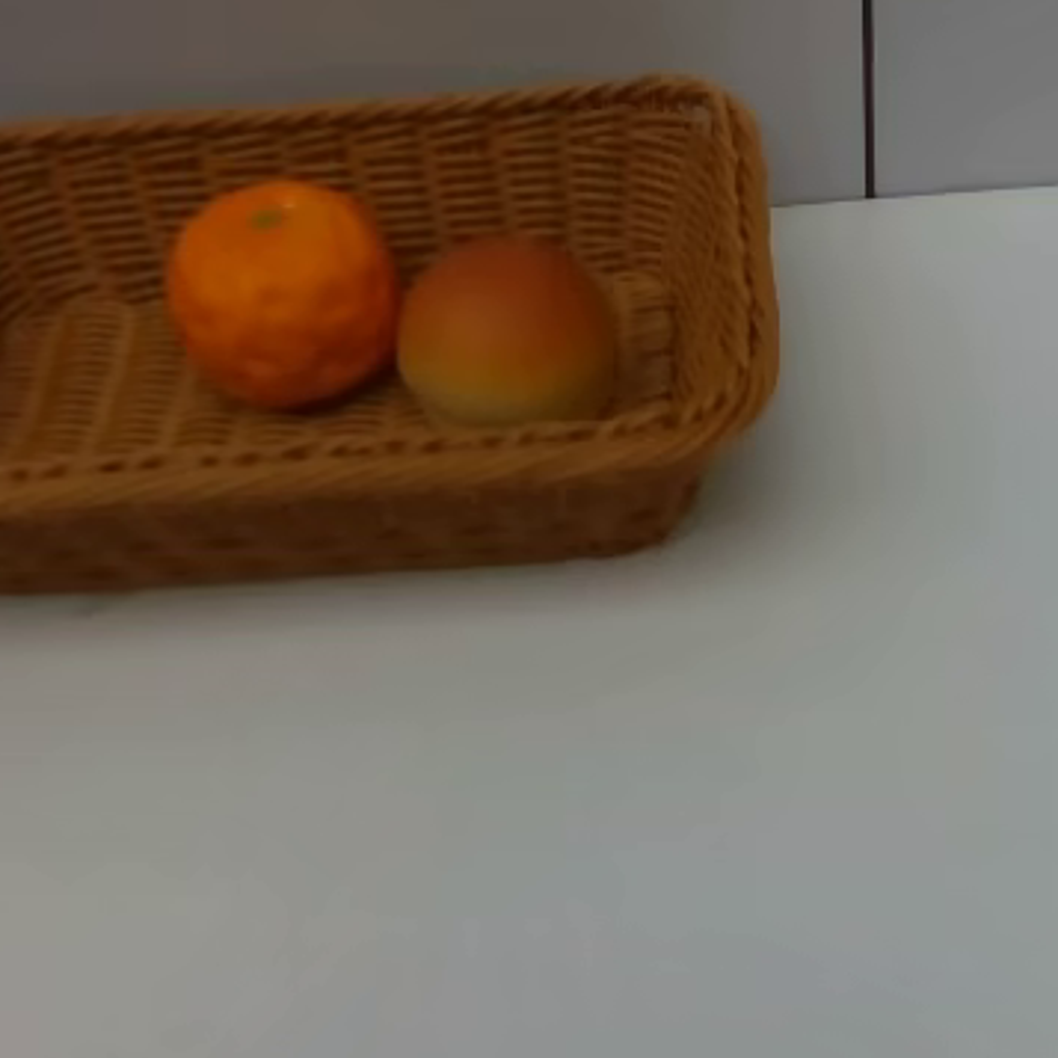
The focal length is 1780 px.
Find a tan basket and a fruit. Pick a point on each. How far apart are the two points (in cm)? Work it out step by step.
Tan basket: pixel (16, 428), depth ≈ 60.2 cm
Fruit: pixel (285, 294), depth ≈ 55.4 cm
Gap in the image plane ≈ 10.8 cm
Depth gap = 60.2 - 55.4 = 4.8 cm
Total distance = √(gap in the image plane² + depth gap²) = √(10.8² + 4.8²) = 11.8 cm
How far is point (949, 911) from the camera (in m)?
0.456
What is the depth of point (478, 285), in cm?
54.6
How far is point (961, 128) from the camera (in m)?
0.661
